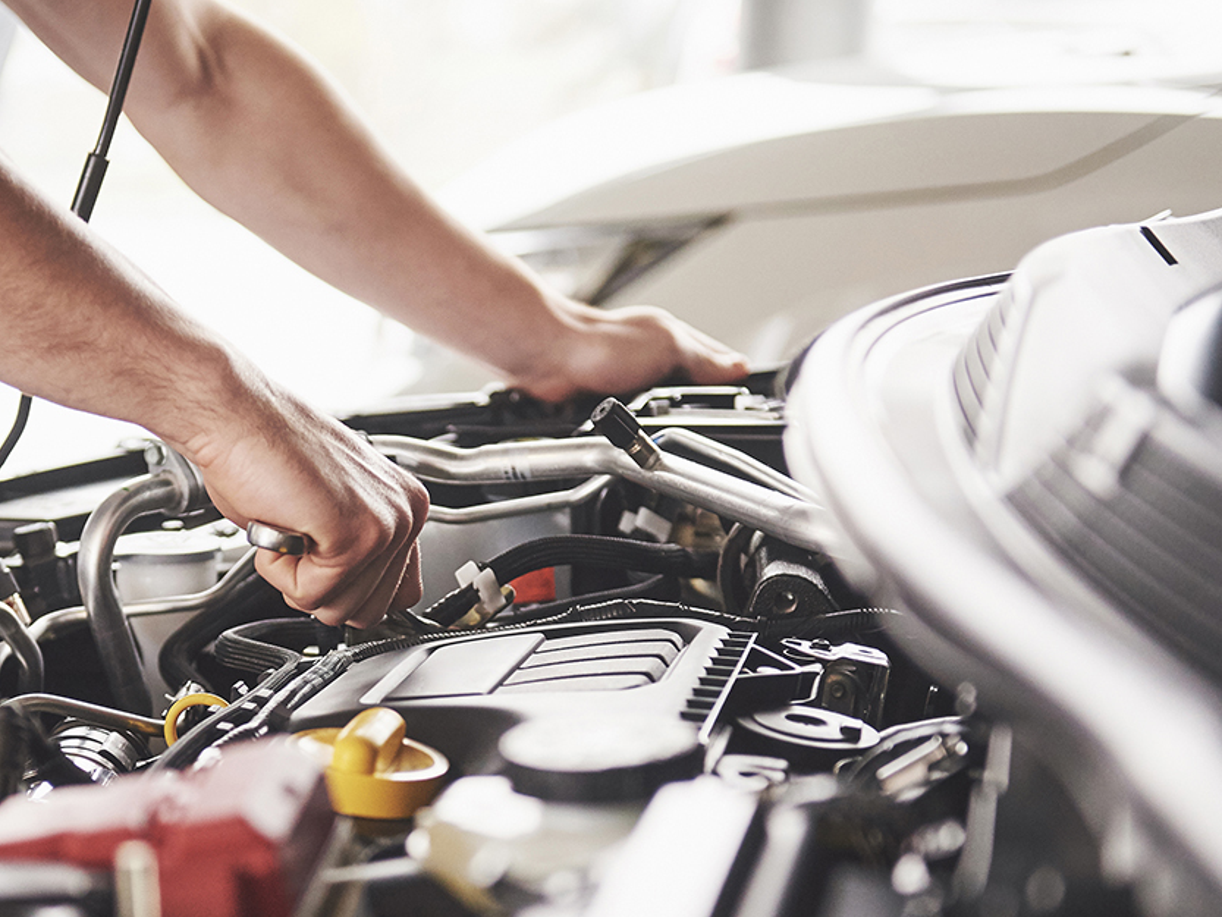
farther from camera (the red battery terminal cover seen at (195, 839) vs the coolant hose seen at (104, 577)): The coolant hose
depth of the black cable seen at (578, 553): 1083 millimeters
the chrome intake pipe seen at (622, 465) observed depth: 1075 millimeters
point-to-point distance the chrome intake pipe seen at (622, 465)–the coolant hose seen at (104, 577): 297 millimeters
